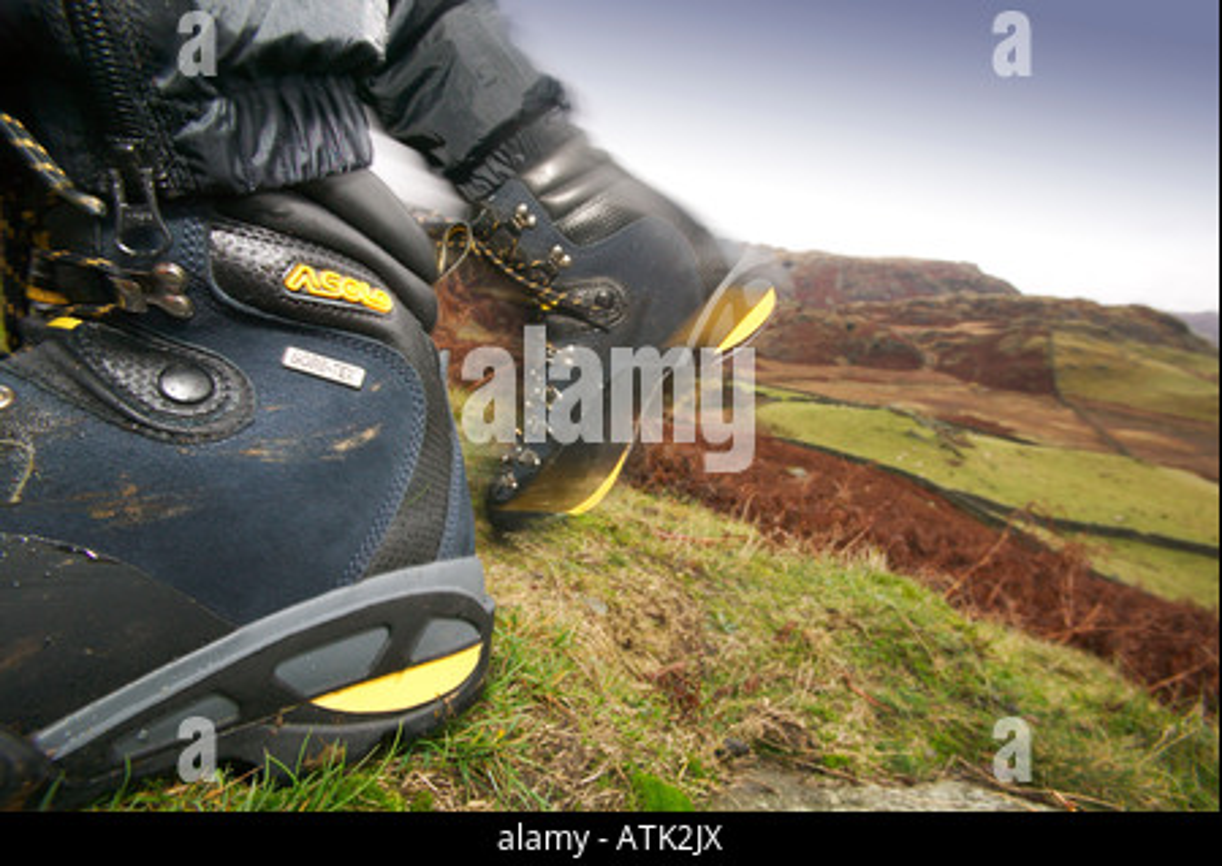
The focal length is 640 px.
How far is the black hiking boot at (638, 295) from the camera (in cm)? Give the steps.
Edge pixels: (731, 251), (487, 515)
Real size ≈ 18.3 cm
Size in the image = √((731 - 487)² + (515 - 251)²) = 359 px
Depth = focal length × real size / size in the image = 640 × 18.3 / 359 = 32.6 cm
